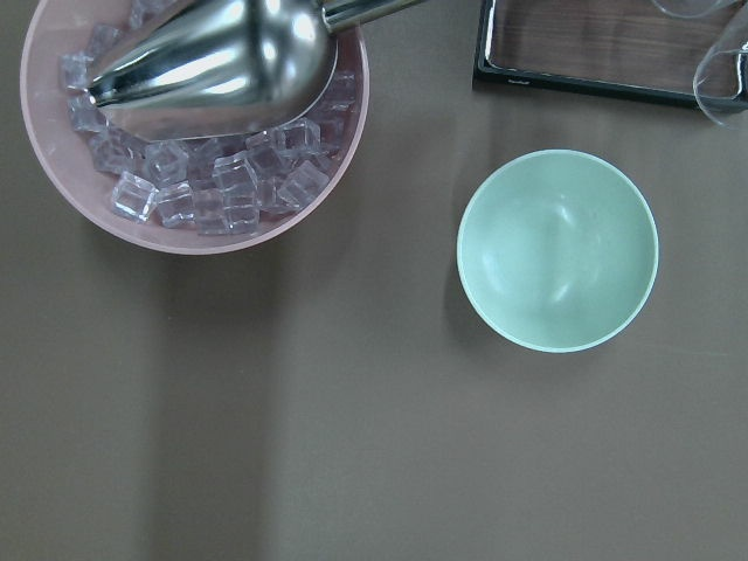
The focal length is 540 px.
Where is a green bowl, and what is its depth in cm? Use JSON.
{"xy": [556, 239], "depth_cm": 40.8}
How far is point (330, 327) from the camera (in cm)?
41.0
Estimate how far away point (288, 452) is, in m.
0.41
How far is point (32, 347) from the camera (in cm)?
40.0
